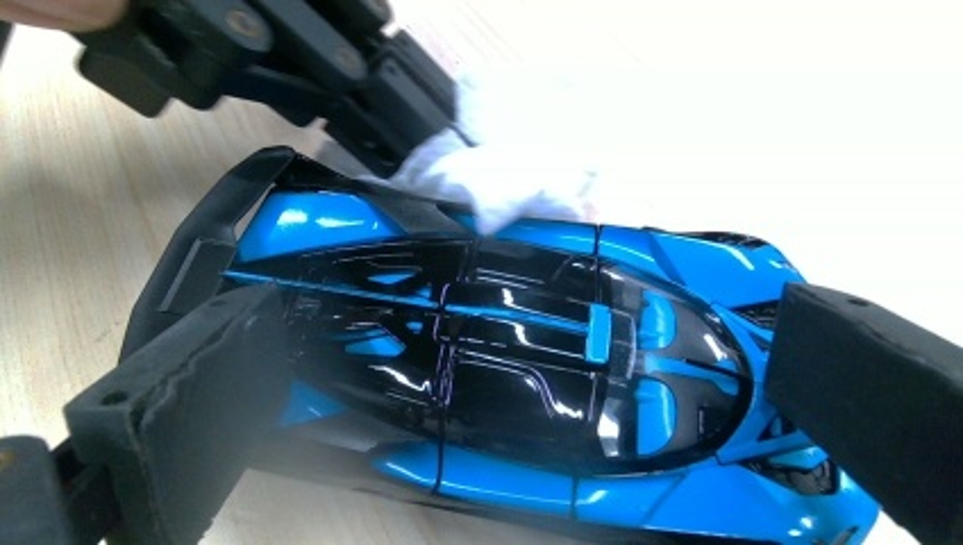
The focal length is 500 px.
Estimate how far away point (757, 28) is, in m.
0.185
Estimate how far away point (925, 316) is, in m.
0.125
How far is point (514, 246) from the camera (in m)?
0.103
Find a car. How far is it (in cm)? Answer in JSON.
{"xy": [530, 359], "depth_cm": 8.8}
